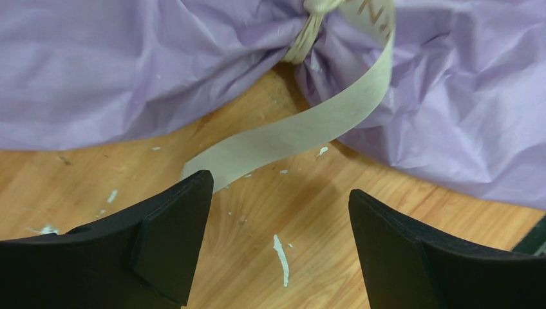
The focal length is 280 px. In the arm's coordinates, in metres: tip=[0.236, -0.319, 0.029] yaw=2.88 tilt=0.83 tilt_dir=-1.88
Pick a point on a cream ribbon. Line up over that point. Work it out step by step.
Cream ribbon: pixel (277, 141)
Spot straight below the gripper: (275, 187)
Gap right in the picture ≈ 0.000 m
Gap up in the picture ≈ 0.027 m
Picture right, in the arm's axes = (cos(yaw), sin(yaw)) = (cos(2.88), sin(2.88)) = (-0.966, 0.259)
Picture up, in the arm's axes = (-sin(yaw), cos(yaw)) = (-0.259, -0.966)
Move = gap right * picture right + gap up * picture up = 0.000 * (-0.966, 0.259) + 0.027 * (-0.259, -0.966) = (-0.007, -0.026) m
Goal = tip + move = (0.236, -0.319) + (-0.007, -0.026) = (0.229, -0.345) m
Length of the move = sqrt((-0.007)^2 + (-0.026)^2) = 0.027 m
Lined up before the move (within 0.02 m)? 0.027 >= 0.02, so no
